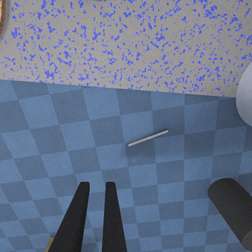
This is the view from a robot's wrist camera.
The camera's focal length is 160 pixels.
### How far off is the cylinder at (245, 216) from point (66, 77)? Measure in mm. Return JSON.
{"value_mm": 175}

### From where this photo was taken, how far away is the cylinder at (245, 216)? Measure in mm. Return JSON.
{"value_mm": 132}

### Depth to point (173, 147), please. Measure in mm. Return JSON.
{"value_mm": 151}

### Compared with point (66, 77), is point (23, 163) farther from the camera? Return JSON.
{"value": true}

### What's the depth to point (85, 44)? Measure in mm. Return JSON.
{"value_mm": 111}

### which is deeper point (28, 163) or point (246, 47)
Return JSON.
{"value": "point (28, 163)"}

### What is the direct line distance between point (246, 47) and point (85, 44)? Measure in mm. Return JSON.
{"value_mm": 114}

